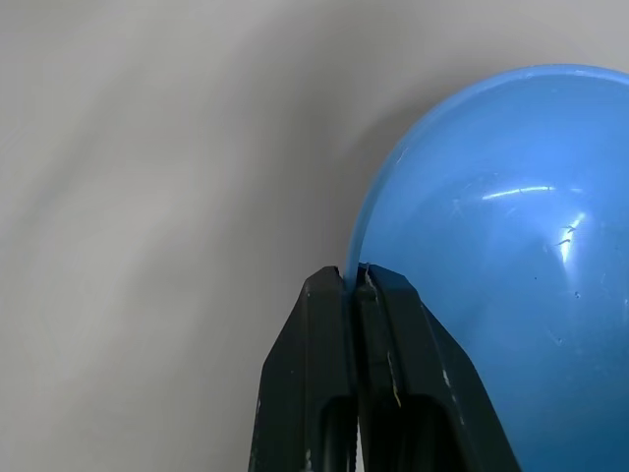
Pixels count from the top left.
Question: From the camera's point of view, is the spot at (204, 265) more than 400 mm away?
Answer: no

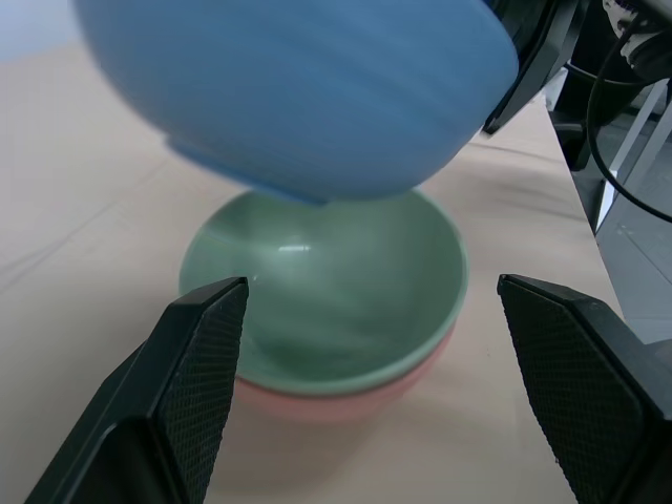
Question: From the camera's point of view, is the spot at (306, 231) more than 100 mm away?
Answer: yes

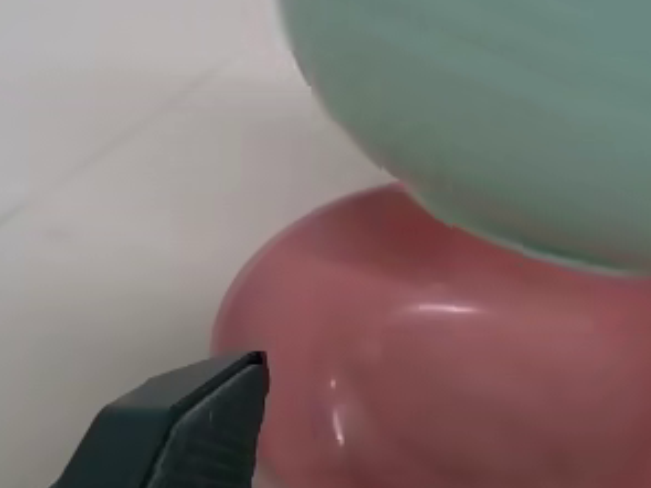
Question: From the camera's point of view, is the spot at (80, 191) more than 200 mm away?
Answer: yes

